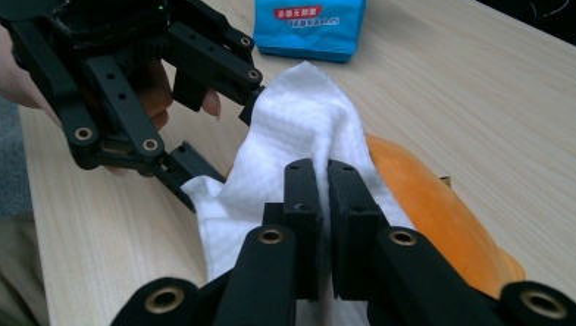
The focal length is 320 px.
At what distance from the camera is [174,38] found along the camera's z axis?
149mm

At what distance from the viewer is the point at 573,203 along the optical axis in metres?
0.247

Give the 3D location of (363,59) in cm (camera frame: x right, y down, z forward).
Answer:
(8.6, -11.8, 36.4)

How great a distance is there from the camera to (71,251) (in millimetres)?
204

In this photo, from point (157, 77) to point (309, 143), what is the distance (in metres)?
0.105

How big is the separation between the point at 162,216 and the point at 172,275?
0.147 ft

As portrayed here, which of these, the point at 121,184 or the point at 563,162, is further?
the point at 563,162

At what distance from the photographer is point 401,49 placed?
38.1cm

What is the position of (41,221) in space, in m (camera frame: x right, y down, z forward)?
(-0.169, 0.040, 0.217)

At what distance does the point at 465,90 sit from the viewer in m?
0.334

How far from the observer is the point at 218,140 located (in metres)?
0.273

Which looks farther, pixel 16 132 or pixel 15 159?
pixel 16 132

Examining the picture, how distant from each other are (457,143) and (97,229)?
295 mm

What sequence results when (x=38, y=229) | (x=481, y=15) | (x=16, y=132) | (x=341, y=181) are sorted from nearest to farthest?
(x=341, y=181) → (x=38, y=229) → (x=481, y=15) → (x=16, y=132)

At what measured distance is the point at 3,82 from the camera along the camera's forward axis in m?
0.155

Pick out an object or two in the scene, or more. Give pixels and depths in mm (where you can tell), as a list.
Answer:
- white wipe [291, 146]: 131 mm
- orange plush toy [431, 206]

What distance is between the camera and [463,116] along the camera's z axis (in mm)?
307

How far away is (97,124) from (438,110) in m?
0.292
